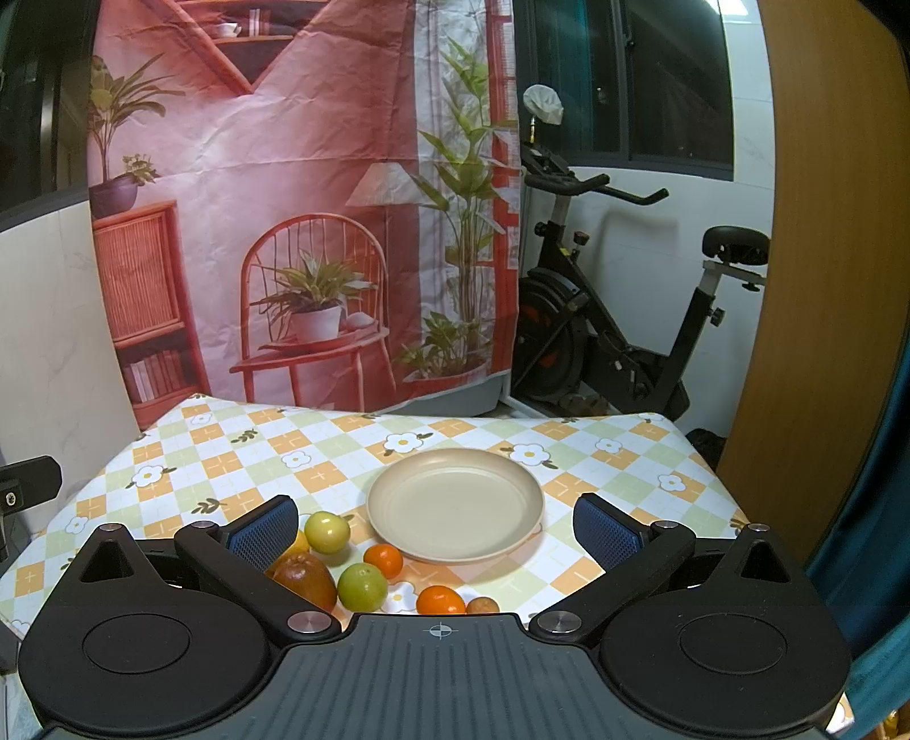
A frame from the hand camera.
Operator: Quick check: width of the empty beige plate? A rough figure will do.
Robot: 19 centimeters
Operator: Which is at a greater distance from the camera, the checked tablecloth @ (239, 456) or the empty beige plate?
Robot: The checked tablecloth
